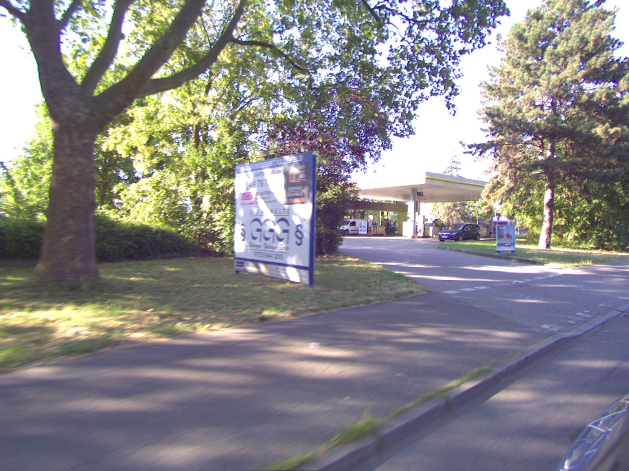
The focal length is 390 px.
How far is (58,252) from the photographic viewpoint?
711cm

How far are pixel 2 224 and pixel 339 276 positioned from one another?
33.9ft

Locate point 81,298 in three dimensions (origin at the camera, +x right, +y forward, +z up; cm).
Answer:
(-408, 657, -107)

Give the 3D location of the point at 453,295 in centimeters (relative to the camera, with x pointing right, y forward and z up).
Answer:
(291, 850, -122)

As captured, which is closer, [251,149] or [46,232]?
[46,232]

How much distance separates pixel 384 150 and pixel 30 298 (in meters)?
16.0

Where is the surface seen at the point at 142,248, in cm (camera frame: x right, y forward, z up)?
(-639, 1403, -45)

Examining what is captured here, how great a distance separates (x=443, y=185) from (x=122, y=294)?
124ft

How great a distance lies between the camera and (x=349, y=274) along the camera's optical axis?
10547 mm

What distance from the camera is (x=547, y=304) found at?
326 inches

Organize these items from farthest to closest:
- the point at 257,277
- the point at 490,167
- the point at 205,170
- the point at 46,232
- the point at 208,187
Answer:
1. the point at 490,167
2. the point at 205,170
3. the point at 208,187
4. the point at 257,277
5. the point at 46,232

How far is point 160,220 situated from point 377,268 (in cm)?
907

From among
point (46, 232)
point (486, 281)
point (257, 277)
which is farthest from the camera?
point (486, 281)

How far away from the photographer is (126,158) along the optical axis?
20926 millimetres

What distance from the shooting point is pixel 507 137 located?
23622 mm

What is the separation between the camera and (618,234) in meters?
27.5

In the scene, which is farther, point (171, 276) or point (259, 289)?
point (171, 276)

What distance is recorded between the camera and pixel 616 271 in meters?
13.9

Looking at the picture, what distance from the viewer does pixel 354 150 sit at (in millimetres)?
15998

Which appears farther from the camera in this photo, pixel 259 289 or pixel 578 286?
pixel 578 286

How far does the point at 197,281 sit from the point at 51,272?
3.18 m

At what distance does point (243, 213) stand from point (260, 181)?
3.50 feet

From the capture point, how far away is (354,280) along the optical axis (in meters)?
9.68
